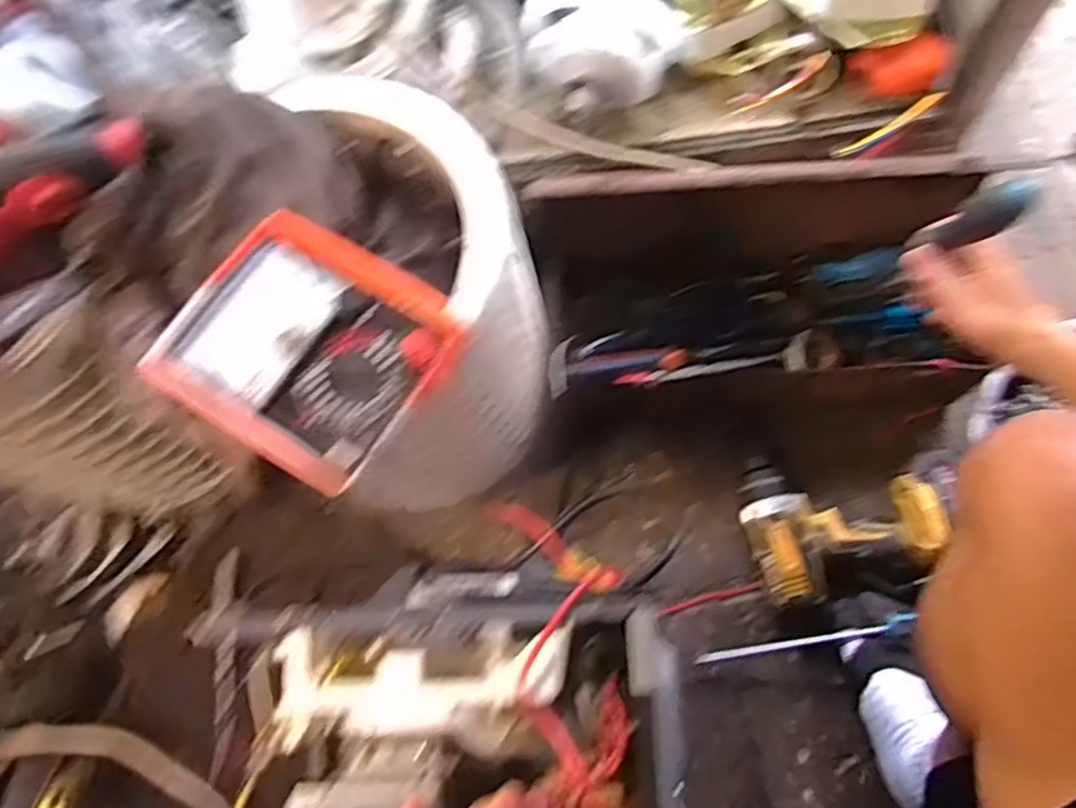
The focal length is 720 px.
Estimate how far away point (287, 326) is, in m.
0.445
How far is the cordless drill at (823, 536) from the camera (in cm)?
76.1
